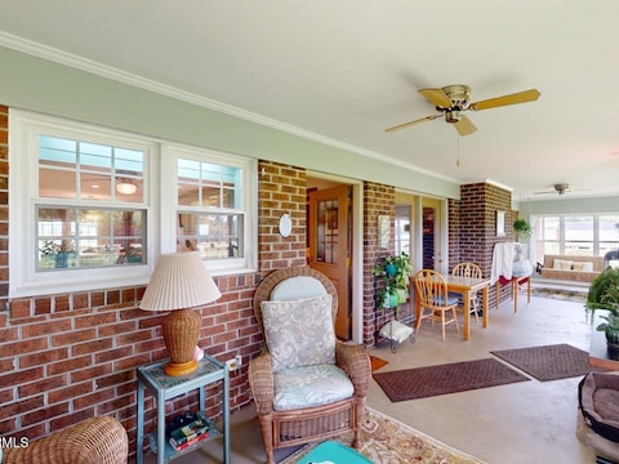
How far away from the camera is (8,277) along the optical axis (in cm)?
175

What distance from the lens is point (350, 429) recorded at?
2.04 m

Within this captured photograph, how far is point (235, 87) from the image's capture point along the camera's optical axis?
2106 millimetres

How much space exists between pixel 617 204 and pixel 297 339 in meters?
9.01

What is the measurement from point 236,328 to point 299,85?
186cm

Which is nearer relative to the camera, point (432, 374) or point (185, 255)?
point (185, 255)

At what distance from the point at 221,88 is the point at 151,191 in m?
0.84

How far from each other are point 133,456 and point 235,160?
2.15m

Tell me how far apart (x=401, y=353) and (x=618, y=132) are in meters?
3.08

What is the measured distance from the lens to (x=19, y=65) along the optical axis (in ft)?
5.70

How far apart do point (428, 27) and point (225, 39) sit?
97 cm

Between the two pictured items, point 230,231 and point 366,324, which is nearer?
point 230,231

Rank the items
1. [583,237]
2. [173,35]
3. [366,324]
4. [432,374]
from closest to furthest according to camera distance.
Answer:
[173,35] < [432,374] < [366,324] < [583,237]

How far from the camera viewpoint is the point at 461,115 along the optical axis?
205 centimetres

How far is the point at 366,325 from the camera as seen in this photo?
3707 mm

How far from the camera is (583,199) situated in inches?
289

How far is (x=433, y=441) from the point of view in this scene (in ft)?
6.86

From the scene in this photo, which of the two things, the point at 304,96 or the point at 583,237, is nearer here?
the point at 304,96

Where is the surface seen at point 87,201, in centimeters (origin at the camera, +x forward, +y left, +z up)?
(205, 132, 18)

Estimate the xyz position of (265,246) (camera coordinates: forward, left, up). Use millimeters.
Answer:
(2731, 361, -126)

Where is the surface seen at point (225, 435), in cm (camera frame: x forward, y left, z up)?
(198, 50, -124)

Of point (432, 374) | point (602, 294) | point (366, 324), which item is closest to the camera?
point (602, 294)

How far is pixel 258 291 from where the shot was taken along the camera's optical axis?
260cm
